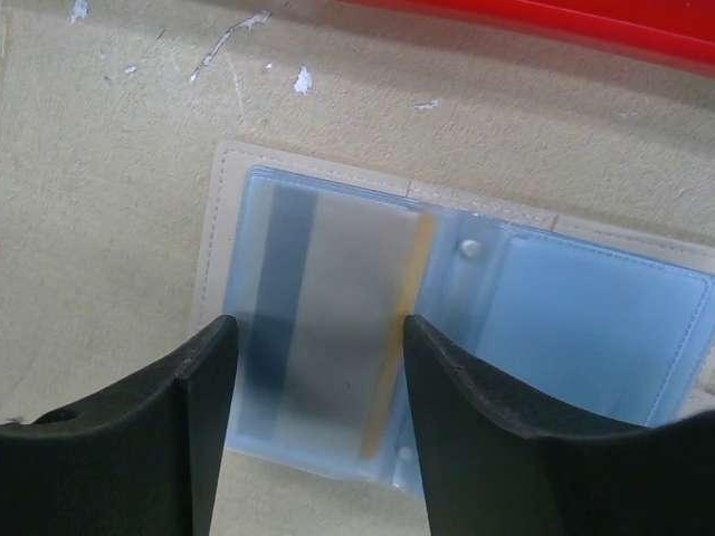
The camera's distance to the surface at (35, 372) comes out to 169 millimeters.
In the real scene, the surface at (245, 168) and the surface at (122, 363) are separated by 83 millimeters, point to point.
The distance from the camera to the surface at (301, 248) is 152 millimeters.
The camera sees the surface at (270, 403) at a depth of 166 millimeters.
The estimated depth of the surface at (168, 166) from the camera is 149 millimeters.
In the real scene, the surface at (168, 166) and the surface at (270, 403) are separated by 86 millimeters, point to point.
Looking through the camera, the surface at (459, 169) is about 145 millimeters away.
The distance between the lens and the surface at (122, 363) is 166 millimeters.
